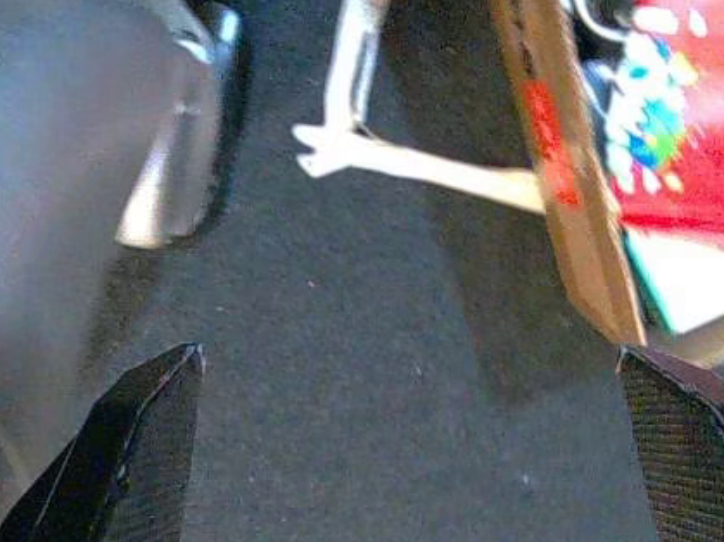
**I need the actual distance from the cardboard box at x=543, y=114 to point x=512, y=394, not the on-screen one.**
255 millimeters.

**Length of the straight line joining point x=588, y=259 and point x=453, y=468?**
250 millimeters.

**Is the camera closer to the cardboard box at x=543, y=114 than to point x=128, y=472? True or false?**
False.

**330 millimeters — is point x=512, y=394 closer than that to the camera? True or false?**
False.

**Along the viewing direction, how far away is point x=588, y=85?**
401 millimeters.

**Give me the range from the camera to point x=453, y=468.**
616 millimeters.

